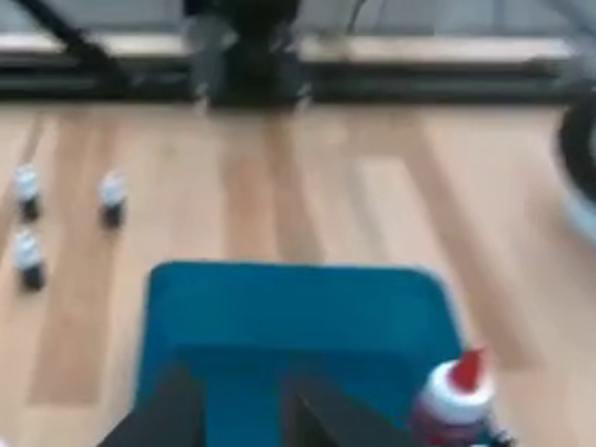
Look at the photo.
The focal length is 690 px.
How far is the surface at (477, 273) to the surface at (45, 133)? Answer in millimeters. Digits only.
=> 429
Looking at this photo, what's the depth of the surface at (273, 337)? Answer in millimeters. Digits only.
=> 479
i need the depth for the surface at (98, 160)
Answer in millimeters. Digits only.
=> 649
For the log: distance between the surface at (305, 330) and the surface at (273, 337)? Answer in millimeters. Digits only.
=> 22
